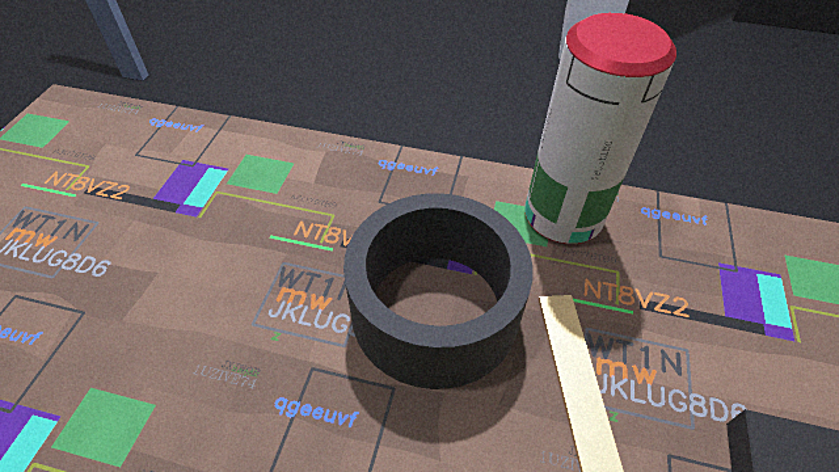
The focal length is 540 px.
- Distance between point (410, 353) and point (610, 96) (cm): 15.6
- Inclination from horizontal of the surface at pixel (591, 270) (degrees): 0
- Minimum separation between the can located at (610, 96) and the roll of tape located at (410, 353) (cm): 3.9
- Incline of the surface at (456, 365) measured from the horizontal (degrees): 90
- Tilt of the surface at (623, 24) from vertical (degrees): 90
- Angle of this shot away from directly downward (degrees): 39
